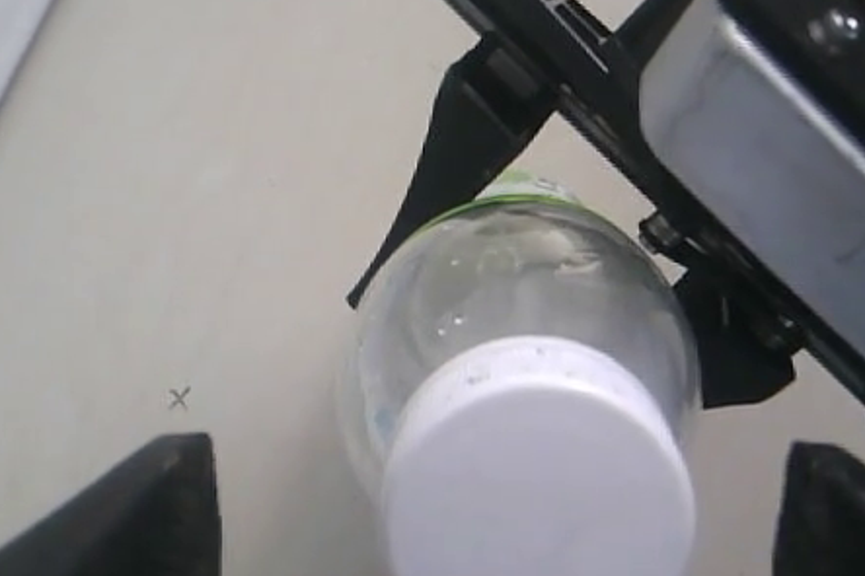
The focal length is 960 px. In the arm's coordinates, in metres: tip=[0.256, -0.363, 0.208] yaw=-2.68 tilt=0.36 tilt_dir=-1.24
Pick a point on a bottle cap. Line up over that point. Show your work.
Bottle cap: pixel (540, 503)
Going straight down, the gripper lands at: (512, 510)
Error right in the picture ≈ 0.002 m
Error up in the picture ≈ 0.004 m
Picture right, in the arm's axes = (cos(yaw), sin(yaw)) = (cos(-2.68), sin(-2.68)) = (-0.895, -0.445)
Picture up, in the arm's axes = (-sin(yaw), cos(yaw)) = (0.445, -0.895)
Move = error right × picture right + error up × picture up = 0.002 × (-0.895, -0.445) + 0.004 × (0.445, -0.895) = (0.000, -0.004) m
Target = tip + move = (0.256, -0.363) + (0.000, -0.004) = (0.256, -0.367) m
Length of the move = √(0.000² + (-0.004)²) = 0.004 m
Lined up before moving (within 0.02 m)? 0.004 < 0.02, so yes
